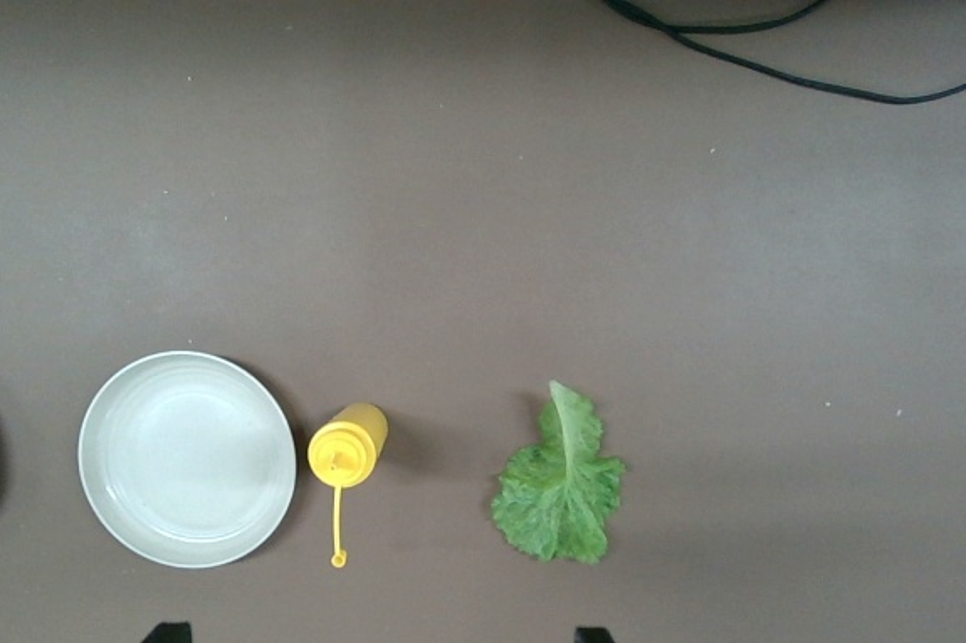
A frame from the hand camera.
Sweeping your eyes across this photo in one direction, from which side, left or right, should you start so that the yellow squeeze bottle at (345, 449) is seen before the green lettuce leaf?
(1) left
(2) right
1
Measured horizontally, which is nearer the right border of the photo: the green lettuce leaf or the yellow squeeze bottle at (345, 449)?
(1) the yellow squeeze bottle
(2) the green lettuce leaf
2
